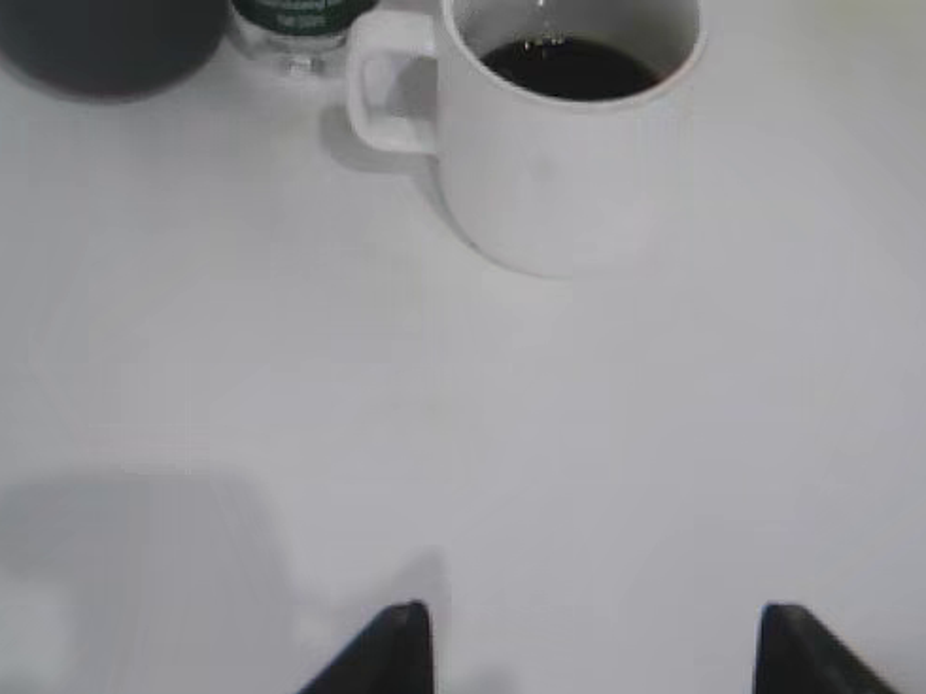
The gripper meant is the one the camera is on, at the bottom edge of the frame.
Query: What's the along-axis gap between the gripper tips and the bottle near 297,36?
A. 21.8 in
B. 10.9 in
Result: B.
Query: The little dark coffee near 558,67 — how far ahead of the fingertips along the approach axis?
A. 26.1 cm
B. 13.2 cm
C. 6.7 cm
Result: A.
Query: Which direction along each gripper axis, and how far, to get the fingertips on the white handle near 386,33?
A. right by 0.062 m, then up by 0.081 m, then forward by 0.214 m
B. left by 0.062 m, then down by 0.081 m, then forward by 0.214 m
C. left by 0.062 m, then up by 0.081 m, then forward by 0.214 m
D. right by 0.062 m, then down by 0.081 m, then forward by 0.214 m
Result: C.
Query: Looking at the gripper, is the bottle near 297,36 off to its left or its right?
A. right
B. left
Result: B.
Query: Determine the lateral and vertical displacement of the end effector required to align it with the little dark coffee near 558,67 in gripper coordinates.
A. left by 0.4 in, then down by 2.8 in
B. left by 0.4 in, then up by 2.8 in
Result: B.
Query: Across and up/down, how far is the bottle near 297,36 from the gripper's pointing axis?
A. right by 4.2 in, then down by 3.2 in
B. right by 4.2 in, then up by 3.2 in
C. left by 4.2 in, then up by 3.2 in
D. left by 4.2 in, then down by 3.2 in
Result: C.
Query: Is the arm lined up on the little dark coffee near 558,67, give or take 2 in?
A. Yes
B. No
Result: B.
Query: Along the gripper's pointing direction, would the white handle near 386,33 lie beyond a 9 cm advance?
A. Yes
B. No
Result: A.
